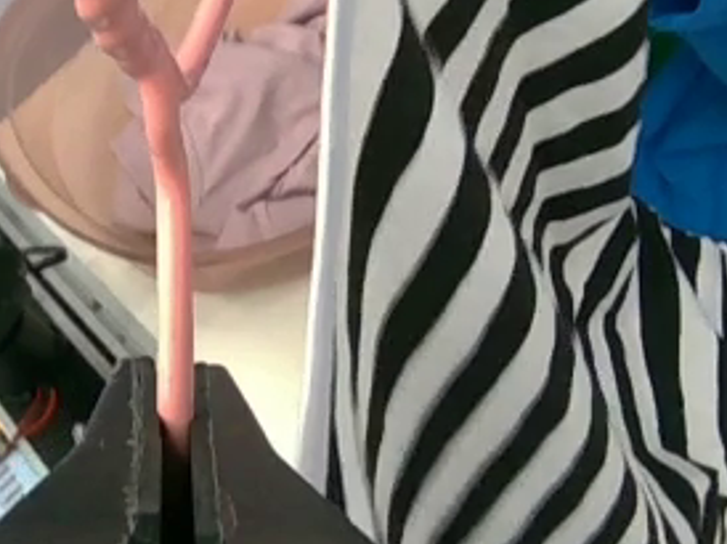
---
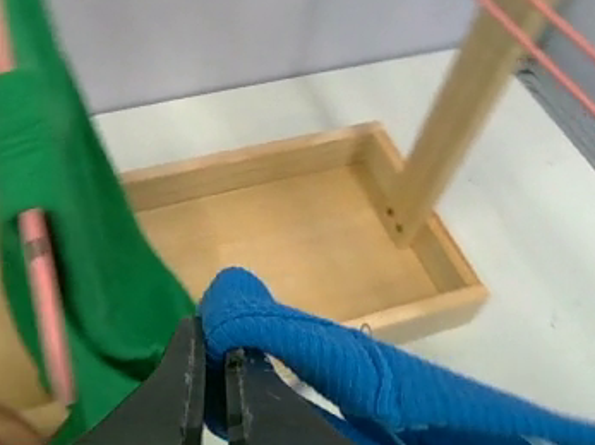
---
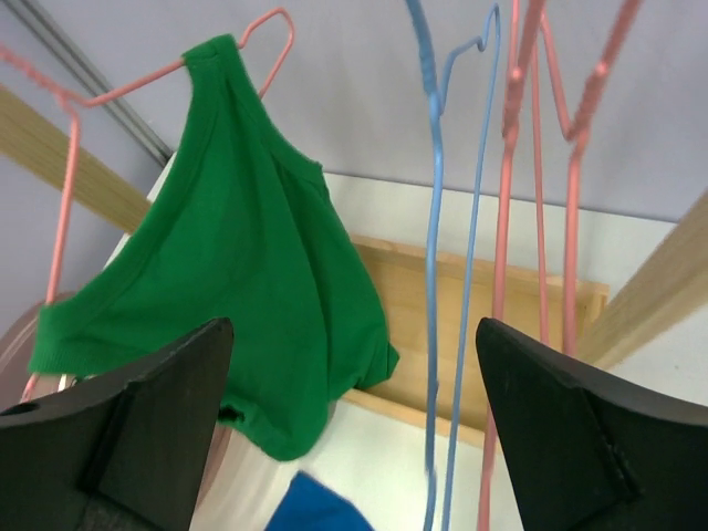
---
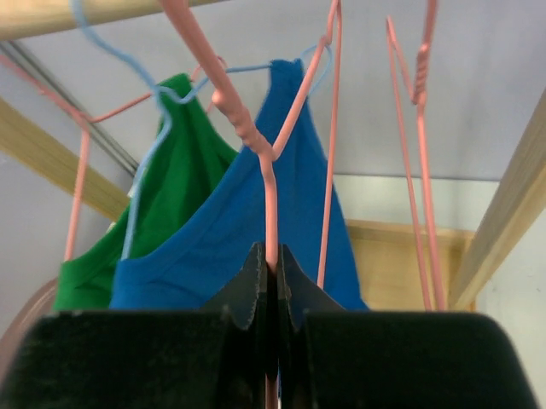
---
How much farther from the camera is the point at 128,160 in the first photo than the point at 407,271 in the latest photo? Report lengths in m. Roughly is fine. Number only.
0.19
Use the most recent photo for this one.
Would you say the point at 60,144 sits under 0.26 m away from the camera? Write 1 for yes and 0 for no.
0
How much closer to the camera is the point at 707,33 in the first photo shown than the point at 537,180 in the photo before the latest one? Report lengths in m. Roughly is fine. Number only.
0.13
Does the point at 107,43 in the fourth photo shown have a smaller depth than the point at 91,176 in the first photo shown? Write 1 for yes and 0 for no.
1
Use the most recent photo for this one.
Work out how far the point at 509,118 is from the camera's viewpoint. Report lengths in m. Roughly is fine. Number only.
0.53
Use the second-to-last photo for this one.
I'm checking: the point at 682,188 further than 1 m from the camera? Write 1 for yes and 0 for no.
0
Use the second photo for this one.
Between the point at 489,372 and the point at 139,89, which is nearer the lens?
point at 489,372
